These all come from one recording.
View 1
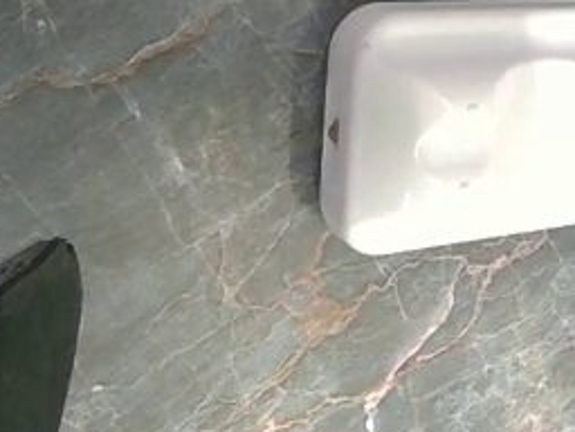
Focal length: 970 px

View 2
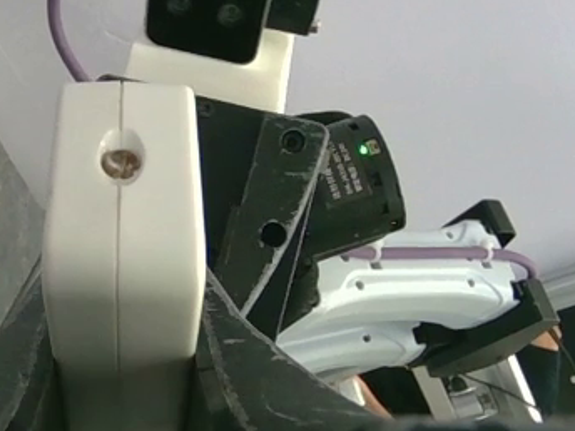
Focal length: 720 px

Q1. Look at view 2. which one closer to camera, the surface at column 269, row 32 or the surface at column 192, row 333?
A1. The surface at column 192, row 333 is closer.

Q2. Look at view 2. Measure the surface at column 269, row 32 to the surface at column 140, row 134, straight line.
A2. About 171 mm apart.

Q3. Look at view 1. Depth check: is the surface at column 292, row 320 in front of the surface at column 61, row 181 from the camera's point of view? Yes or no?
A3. no

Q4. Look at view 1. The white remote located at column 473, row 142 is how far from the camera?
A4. Estimated at 185 mm.

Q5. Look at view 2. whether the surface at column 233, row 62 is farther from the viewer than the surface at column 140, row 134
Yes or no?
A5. yes

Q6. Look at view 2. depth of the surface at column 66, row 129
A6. 95 mm or so.

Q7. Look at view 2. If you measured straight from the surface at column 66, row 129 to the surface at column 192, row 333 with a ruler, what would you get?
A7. Somewhere around 33 mm.

